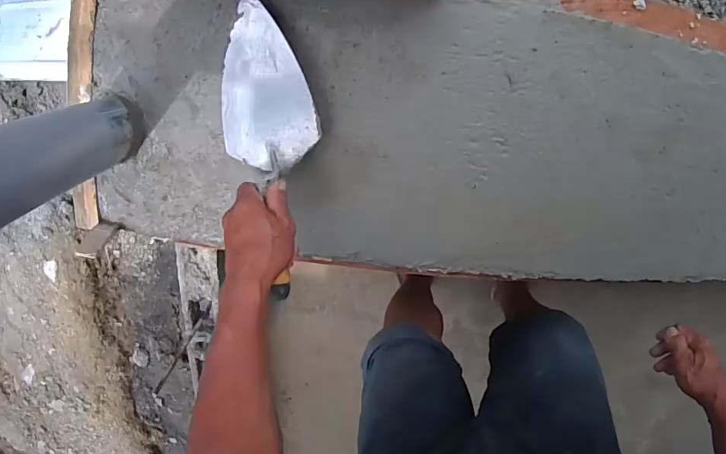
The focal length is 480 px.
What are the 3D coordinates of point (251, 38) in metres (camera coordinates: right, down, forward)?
(-0.132, -0.210, 0.502)

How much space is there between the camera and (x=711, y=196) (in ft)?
1.899

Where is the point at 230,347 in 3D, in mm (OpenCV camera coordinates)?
(-116, 104, 391)

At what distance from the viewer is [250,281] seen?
16.61 inches

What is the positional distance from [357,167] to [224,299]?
0.247m

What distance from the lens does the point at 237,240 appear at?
1.431ft

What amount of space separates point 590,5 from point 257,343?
0.578m

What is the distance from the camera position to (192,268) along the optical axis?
960mm

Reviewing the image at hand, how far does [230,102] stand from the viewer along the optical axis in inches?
20.80

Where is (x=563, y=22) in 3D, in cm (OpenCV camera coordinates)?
(24.3, -25.0, 50.5)

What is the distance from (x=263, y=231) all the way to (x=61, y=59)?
50.1 centimetres

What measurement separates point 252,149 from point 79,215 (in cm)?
31.1

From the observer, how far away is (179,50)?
53.6 cm

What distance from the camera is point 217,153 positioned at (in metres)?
0.588

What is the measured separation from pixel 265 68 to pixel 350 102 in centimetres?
11.2

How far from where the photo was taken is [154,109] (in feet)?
1.863

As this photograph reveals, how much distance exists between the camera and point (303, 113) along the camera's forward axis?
1.700 ft

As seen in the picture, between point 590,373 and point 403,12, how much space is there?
56.2cm
